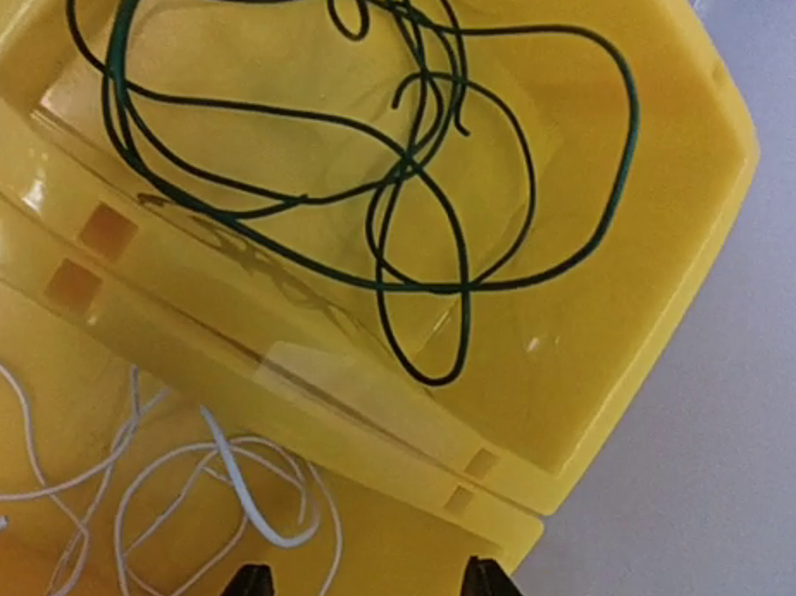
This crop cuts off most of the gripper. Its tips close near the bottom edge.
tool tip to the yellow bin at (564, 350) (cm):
8
